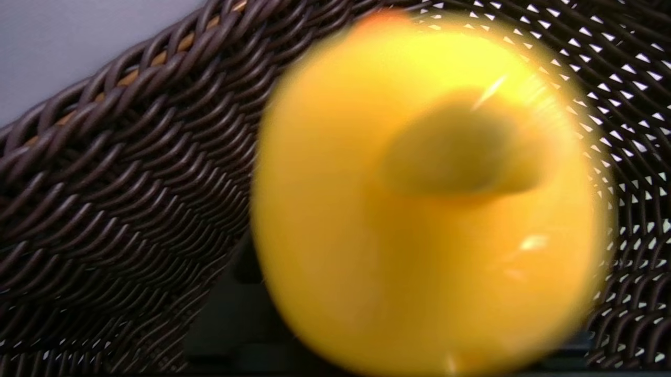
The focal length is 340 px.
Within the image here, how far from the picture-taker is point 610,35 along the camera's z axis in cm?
13.4

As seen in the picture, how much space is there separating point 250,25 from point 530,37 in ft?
0.41

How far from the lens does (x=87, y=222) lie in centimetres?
11.1

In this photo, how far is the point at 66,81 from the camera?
0.10 meters

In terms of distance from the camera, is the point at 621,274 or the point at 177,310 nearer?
the point at 621,274

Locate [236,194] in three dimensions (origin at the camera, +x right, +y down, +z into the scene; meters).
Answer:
(-0.045, 0.002, 0.154)

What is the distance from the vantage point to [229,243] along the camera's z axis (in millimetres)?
170

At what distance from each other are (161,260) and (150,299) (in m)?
0.02

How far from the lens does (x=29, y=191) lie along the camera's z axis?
93 mm

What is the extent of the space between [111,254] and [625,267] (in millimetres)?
206

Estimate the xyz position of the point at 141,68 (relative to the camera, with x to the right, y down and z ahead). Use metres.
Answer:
(-0.057, -0.036, 0.098)

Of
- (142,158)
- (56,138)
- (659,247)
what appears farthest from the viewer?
(659,247)

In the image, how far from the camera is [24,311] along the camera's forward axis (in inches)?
4.53

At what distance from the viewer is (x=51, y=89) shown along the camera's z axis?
0.311 feet

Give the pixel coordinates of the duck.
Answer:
(429, 199)

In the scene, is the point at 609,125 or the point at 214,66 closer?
the point at 214,66

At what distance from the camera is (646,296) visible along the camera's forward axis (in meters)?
0.13

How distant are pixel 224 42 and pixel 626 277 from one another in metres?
0.18
